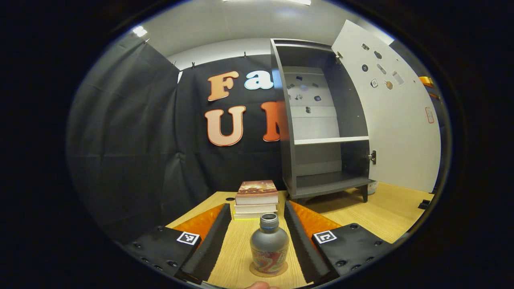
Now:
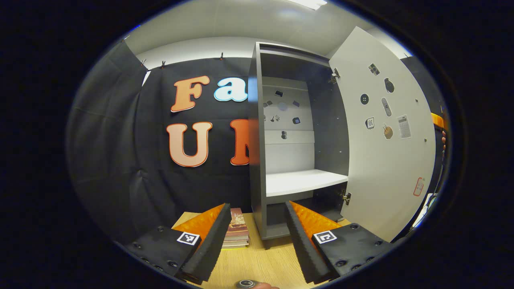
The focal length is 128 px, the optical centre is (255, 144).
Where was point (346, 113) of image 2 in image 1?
[353, 83]
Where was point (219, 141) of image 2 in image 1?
[252, 122]
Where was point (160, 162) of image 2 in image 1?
[198, 146]
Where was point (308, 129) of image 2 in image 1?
[329, 105]
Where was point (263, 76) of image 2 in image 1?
[282, 65]
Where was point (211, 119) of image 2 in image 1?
[244, 104]
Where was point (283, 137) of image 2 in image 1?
[308, 111]
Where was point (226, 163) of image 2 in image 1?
[259, 141]
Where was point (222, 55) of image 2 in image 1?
[245, 54]
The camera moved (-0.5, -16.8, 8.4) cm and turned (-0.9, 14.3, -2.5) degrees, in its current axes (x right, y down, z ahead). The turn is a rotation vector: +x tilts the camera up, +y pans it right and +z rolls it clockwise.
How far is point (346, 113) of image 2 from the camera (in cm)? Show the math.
Match in image 1: (353, 83)
Lens distortion: too large to triangulate
Estimated depth ≈ 40.3 cm
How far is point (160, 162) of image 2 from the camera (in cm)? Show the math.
Match in image 1: (198, 146)
Lens distortion: too large to triangulate
Estimated depth ≈ 66.7 cm
